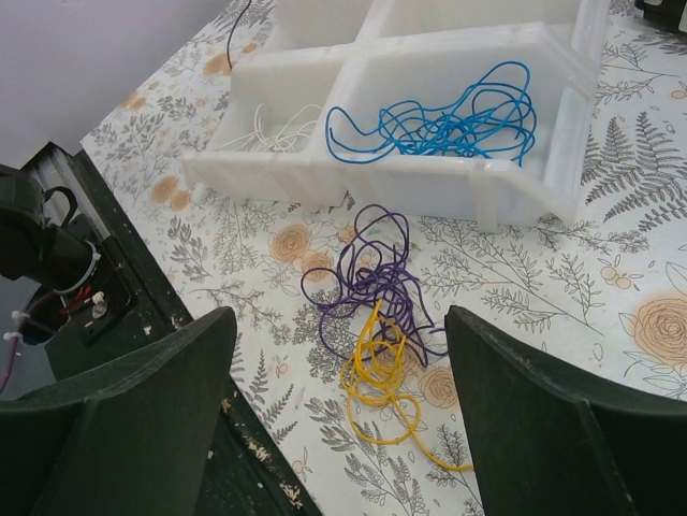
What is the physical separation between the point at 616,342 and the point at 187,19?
2.521 ft

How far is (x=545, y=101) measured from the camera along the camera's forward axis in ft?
1.055

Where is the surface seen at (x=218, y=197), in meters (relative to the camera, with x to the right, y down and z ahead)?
(-0.137, -0.071, 0.460)

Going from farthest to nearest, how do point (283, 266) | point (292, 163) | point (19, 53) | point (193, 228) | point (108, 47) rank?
point (108, 47)
point (19, 53)
point (193, 228)
point (283, 266)
point (292, 163)

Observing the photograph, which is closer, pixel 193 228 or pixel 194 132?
pixel 193 228

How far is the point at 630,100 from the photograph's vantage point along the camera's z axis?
32.8 centimetres

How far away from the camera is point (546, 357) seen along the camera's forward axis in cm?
9.7

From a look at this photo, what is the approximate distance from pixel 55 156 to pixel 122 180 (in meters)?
0.211

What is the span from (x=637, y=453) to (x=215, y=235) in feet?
1.376

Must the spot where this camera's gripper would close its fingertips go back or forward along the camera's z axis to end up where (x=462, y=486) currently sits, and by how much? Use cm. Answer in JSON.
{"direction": "forward", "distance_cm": 10.2}

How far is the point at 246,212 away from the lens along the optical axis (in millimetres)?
432

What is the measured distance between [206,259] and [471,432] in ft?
1.152

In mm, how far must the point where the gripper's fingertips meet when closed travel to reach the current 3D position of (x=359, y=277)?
189

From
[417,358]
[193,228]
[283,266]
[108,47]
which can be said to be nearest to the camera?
[417,358]

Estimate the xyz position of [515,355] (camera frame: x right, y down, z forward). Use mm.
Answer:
(40, 21, 97)

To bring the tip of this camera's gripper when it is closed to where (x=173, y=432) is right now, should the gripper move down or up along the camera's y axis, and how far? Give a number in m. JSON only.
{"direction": "down", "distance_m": 0.020}

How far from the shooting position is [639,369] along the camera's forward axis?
245mm

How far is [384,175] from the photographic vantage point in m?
0.298

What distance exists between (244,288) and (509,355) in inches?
12.48

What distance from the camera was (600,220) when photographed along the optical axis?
11.56 inches

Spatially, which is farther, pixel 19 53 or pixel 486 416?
pixel 19 53

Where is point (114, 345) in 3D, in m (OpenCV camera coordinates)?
(-0.230, 0.083, 0.419)

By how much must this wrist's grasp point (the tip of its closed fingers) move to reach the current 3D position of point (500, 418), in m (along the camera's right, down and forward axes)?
(0.038, 0.017, -0.051)

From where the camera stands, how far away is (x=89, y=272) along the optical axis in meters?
0.461

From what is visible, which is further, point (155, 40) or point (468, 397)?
point (155, 40)

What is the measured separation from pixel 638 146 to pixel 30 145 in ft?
2.621

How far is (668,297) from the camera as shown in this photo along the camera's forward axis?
25.6 centimetres
